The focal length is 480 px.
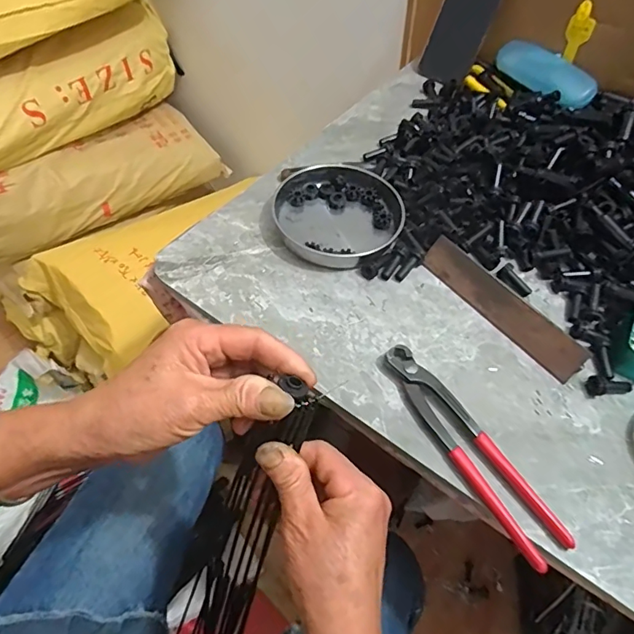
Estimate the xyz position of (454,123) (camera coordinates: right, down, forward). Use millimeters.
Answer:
(183, -258, 644)

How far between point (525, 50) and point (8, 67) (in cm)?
94.6

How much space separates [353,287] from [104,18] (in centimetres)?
96.6

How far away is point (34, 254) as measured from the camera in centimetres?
108.6

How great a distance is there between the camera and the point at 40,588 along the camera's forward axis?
1.415 feet

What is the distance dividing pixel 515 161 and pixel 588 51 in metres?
0.270

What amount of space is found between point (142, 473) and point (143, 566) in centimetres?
8.5

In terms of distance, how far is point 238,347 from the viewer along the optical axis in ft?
0.950

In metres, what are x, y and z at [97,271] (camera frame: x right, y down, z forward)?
(-0.474, -0.099, 1.048)

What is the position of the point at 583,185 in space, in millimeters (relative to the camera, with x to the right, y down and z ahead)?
(305, -150, 555)

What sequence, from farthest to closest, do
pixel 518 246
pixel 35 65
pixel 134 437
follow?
pixel 35 65 > pixel 518 246 > pixel 134 437

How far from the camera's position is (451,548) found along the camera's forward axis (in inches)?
43.08

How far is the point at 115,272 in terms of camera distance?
1061 millimetres

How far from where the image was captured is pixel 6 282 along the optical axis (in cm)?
120.0

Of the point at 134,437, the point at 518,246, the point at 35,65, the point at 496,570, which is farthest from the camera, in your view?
the point at 496,570

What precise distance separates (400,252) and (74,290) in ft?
2.685

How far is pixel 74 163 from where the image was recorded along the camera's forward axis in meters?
1.091

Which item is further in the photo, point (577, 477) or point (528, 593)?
point (528, 593)

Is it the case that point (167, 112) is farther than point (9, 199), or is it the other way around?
point (167, 112)

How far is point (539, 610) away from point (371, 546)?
1.026m

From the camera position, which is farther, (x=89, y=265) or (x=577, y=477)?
(x=89, y=265)

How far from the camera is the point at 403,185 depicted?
572mm

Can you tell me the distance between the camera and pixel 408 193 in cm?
56.7
